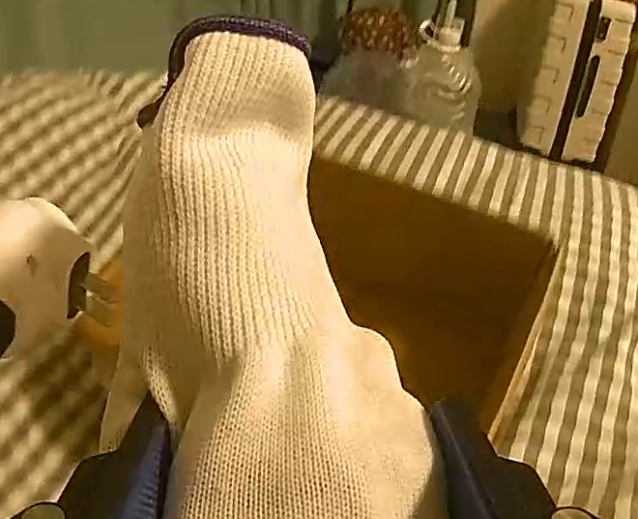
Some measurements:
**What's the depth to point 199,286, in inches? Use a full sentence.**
From the lens, point 199,286 is about 4.1 inches away.

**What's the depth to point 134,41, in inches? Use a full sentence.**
The distance between the lens and point 134,41 is 59.4 inches.

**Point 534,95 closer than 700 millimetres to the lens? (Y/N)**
N

